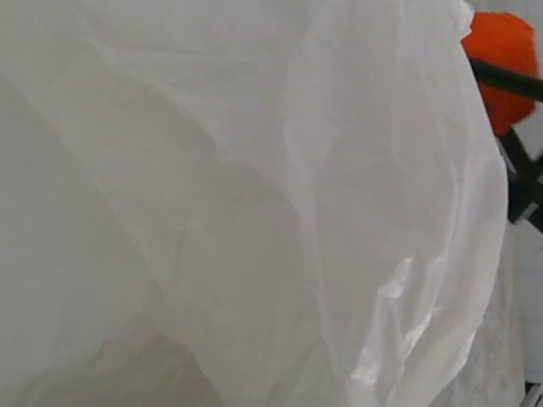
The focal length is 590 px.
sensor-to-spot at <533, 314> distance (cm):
74.5
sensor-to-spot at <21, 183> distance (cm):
20.6
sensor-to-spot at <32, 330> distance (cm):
20.6
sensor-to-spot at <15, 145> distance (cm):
20.5
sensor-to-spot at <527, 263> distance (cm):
73.7
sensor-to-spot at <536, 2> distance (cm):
70.0
